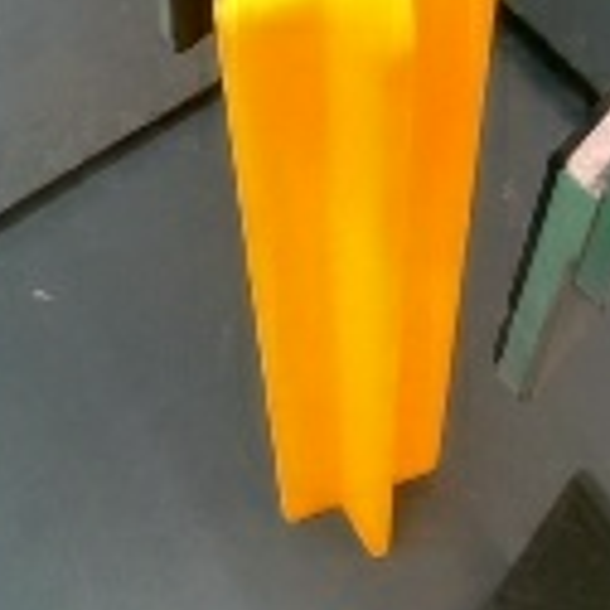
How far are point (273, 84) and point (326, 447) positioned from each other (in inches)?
4.04

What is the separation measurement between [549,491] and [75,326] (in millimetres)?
177

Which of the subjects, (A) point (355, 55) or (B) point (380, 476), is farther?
(B) point (380, 476)

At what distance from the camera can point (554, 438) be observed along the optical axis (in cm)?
25.5

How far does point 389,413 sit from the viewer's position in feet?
0.64

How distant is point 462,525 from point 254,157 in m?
0.13

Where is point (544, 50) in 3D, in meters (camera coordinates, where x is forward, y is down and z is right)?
(0.344, -0.087, 0.109)

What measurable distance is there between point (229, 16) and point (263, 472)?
0.481 feet

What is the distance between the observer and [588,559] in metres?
0.21

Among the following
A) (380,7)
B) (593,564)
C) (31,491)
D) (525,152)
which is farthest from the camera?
(525,152)

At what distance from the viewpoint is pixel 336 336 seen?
192mm

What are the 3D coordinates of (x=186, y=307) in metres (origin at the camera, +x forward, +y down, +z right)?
(0.291, 0.001, -0.045)

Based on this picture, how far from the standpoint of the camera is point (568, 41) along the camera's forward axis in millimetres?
326

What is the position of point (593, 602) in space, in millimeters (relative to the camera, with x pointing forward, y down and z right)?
(204, 60, 78)

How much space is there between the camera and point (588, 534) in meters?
0.21

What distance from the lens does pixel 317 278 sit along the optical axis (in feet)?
0.58

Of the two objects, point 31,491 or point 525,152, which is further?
point 525,152

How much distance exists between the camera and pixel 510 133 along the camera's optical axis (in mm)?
322

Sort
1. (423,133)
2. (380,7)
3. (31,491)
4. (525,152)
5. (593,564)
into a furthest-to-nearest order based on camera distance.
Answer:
(525,152)
(31,491)
(593,564)
(423,133)
(380,7)

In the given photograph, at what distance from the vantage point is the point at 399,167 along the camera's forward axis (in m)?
0.14

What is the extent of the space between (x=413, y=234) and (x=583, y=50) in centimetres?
18.7

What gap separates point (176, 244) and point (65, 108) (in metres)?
0.07

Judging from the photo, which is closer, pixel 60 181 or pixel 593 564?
pixel 593 564
